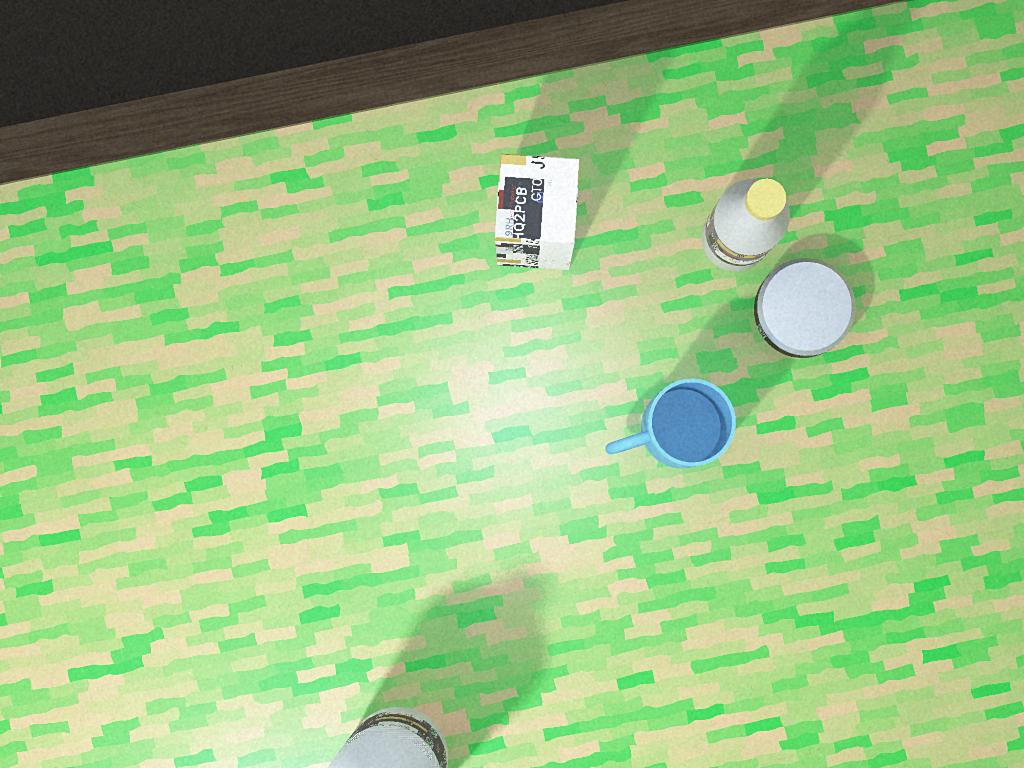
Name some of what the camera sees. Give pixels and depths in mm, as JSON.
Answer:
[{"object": "can", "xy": [804, 308], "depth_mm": 1785}, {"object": "mug", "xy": [684, 425], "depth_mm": 1811}]

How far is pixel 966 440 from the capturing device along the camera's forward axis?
1813 millimetres

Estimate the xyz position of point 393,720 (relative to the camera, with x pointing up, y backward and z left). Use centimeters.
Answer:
(-27.4, -168.3, 9.6)

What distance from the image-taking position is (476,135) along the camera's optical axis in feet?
6.008

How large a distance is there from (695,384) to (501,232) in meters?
0.224

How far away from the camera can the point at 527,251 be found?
1712mm

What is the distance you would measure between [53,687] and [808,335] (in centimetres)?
72.3

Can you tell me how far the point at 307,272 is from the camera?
182.4 cm

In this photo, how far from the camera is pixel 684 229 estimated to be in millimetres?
1825

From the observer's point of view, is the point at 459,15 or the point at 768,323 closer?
the point at 768,323

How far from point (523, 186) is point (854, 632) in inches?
19.65

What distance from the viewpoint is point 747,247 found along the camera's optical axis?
1.679 meters

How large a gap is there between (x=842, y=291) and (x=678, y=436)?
7.46 inches

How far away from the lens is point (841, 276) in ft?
5.868

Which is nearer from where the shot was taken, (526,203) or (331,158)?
(526,203)

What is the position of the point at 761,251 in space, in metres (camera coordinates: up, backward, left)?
(0.108, -1.691, -0.204)

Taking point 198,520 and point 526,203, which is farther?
point 198,520

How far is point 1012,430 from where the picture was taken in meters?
1.813
